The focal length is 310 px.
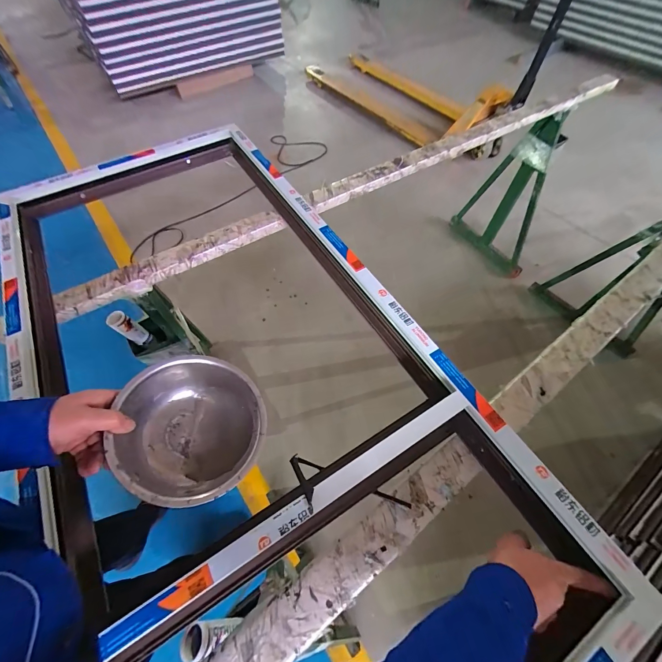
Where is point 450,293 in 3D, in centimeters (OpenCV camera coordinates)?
(70.7, -22.1, 181.9)

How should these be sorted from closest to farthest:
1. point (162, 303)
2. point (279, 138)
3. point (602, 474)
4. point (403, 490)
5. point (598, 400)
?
point (403, 490)
point (162, 303)
point (602, 474)
point (598, 400)
point (279, 138)

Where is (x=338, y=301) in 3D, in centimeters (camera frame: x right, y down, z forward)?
(3.8, -15.5, 162.2)

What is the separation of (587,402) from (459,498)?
78.9 centimetres

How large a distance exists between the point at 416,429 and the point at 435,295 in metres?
1.487

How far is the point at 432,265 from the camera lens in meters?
1.818

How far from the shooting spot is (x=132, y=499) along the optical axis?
104.5 centimetres

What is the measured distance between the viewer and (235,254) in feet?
5.375

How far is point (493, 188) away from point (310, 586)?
1.877 m

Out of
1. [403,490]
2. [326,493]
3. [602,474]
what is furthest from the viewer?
[602,474]

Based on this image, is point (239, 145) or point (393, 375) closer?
point (239, 145)

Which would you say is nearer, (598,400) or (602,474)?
(602,474)

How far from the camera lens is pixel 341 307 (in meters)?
1.612

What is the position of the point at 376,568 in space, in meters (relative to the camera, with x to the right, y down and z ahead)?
(0.065, 0.338, 0.436)

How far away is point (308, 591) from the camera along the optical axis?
42.4 centimetres

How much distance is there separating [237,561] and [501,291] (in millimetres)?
1815

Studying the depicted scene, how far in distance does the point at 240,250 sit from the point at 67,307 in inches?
40.03

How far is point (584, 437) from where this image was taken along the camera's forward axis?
130.6 centimetres

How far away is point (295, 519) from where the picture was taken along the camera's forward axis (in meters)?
0.414

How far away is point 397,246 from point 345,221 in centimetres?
35.0

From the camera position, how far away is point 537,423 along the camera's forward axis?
1356mm

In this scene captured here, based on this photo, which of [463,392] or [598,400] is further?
[598,400]

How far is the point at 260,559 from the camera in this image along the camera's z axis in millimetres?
440
